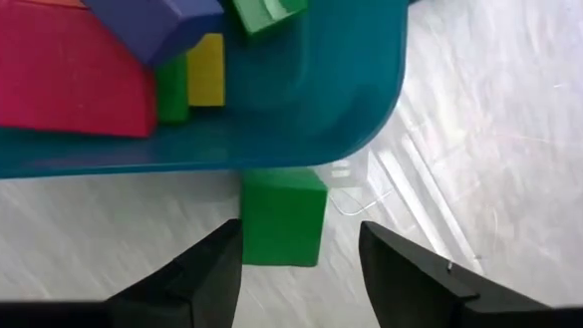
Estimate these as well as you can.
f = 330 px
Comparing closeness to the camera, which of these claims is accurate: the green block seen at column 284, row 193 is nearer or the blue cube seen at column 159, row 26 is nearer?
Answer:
the blue cube is nearer
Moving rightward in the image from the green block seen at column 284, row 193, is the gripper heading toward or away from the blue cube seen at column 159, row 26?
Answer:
away from
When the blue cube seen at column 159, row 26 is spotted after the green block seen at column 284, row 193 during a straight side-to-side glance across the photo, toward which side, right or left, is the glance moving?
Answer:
left
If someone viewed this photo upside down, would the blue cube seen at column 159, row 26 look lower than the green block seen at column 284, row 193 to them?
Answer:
yes
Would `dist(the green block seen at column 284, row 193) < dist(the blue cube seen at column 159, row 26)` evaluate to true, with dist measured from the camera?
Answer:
no
